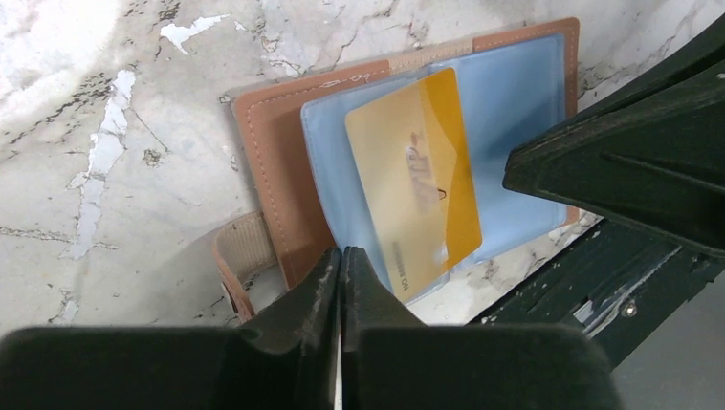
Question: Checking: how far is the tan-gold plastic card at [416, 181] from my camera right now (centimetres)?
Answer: In this image, the depth of the tan-gold plastic card at [416, 181] is roughly 16.1 centimetres.

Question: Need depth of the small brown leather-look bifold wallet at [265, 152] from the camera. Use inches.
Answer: From the viewpoint of this photo, the small brown leather-look bifold wallet at [265, 152] is 5.6 inches away.

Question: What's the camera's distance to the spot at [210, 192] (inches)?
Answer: The camera is separated from the spot at [210, 192] by 5.6 inches.

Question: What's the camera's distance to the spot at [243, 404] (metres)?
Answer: Along the camera's viewing axis, the spot at [243, 404] is 0.035 metres out.

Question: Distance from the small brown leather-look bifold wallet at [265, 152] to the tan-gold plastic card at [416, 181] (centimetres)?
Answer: A string stretched from the tan-gold plastic card at [416, 181] to the small brown leather-look bifold wallet at [265, 152] would measure 5.8 centimetres.

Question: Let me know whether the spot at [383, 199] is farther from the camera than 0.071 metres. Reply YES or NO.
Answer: YES

